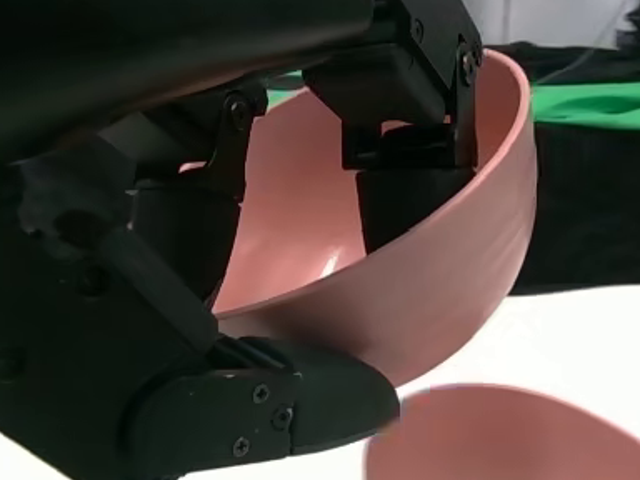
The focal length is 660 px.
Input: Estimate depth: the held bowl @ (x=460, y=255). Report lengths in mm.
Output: Its depth is about 131 mm.
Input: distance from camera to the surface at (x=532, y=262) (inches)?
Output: I'd estimate 31.2 in.
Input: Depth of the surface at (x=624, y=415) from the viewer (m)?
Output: Its depth is about 0.363 m.
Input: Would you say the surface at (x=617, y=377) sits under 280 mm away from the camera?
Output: no
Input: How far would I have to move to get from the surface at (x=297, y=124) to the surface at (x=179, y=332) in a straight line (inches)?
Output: Looks like 6.0 in.
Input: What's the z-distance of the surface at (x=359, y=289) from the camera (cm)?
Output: Its depth is about 12.5 cm.
